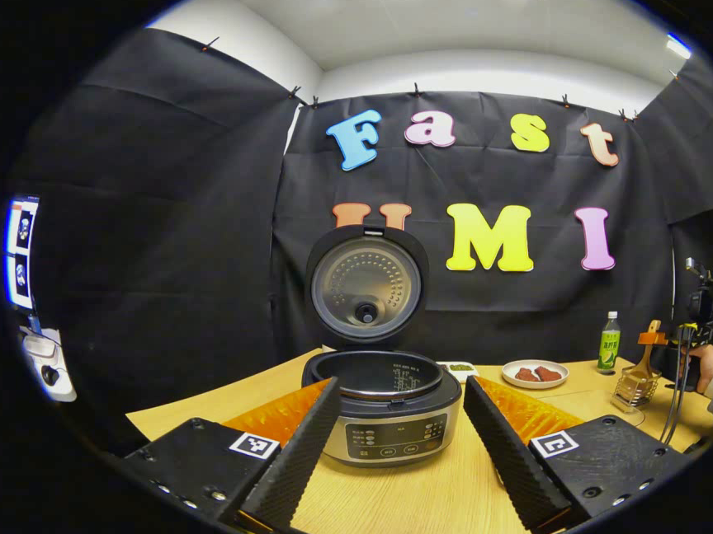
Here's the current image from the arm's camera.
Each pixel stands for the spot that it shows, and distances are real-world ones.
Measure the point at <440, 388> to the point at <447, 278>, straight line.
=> Around 72.3 cm.
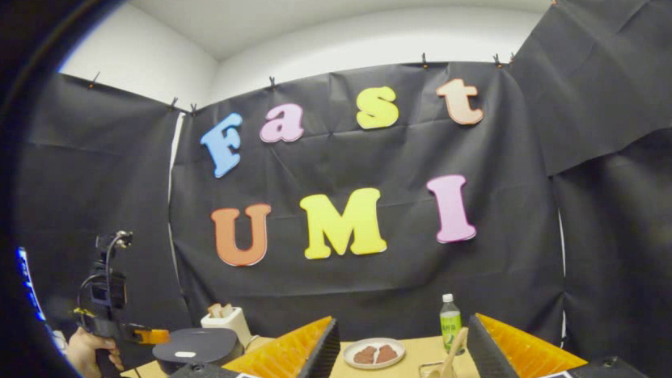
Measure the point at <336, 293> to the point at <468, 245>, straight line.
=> Around 60.2 cm.
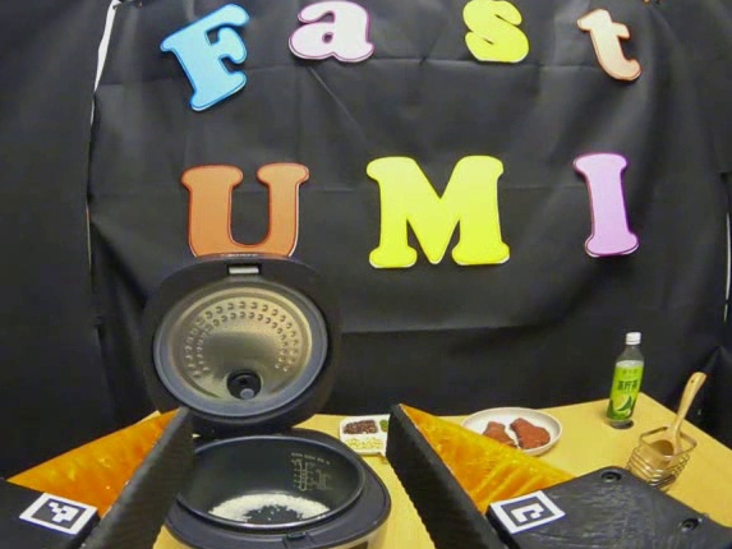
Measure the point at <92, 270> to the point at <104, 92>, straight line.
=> Around 59.5 cm.
